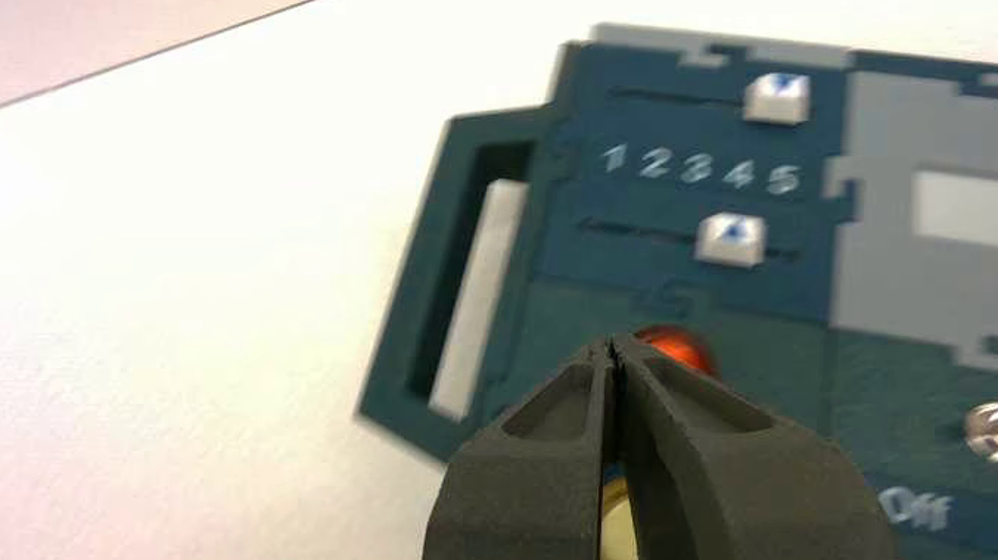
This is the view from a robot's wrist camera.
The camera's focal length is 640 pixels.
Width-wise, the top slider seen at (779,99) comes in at 23 mm.
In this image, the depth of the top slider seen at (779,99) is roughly 223 mm.
